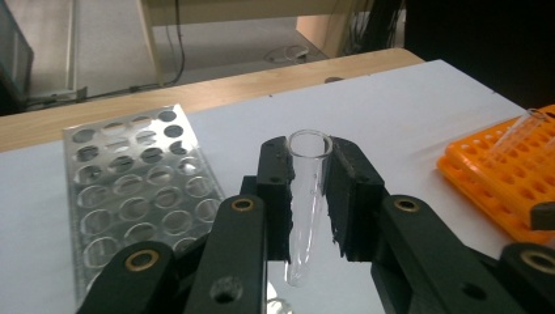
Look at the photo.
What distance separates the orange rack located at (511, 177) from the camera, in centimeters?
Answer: Somewhere near 29.5 centimeters.
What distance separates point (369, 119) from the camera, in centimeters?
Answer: Somewhere near 42.0 centimeters.
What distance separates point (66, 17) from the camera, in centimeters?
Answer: Somewhere near 209.4 centimeters.
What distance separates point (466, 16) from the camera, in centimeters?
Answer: Somewhere near 105.8 centimeters.
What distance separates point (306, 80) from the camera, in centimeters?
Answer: Somewhere near 51.8 centimeters.
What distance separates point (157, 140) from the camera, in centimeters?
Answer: Somewhere near 24.7 centimeters.
